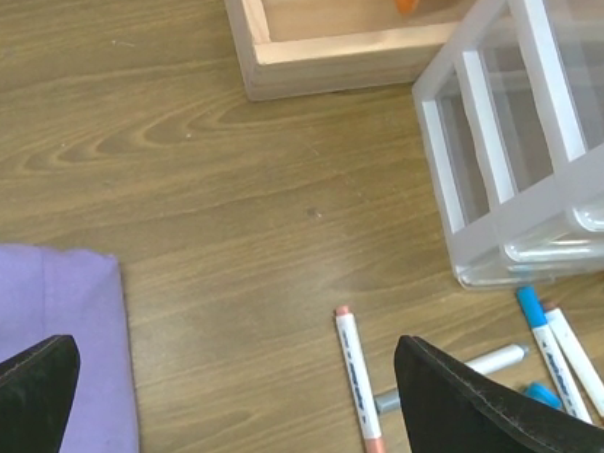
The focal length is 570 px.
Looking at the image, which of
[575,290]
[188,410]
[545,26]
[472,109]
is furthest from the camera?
[575,290]

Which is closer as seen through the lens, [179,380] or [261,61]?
[179,380]

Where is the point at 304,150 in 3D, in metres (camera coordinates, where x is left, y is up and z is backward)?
(-0.002, 0.057, -0.443)

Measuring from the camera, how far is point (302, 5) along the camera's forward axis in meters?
0.47

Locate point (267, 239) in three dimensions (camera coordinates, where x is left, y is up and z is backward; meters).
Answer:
(0.026, -0.010, -0.415)

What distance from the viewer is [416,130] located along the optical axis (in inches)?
18.46

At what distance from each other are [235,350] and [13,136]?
0.22 metres

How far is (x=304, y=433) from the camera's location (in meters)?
0.38

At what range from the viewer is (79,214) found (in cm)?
39.2

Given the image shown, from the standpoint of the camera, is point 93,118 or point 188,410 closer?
point 188,410

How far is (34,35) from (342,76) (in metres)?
0.23

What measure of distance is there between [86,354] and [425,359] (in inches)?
10.48

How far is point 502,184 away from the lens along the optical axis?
37.7cm

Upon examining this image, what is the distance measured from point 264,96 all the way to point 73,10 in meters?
0.16

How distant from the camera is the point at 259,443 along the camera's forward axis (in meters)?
0.37

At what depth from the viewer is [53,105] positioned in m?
0.41

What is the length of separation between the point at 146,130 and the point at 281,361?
19.6 centimetres

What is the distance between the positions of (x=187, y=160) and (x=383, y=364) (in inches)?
8.09

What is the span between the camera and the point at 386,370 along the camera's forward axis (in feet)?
1.33

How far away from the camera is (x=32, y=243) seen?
0.38 m

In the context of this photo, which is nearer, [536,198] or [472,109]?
[536,198]

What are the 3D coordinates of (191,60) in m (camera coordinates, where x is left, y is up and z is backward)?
(0.086, 0.127, -0.446)

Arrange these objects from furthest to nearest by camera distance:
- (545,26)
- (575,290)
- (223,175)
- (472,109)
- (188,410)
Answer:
(575,290)
(223,175)
(472,109)
(188,410)
(545,26)
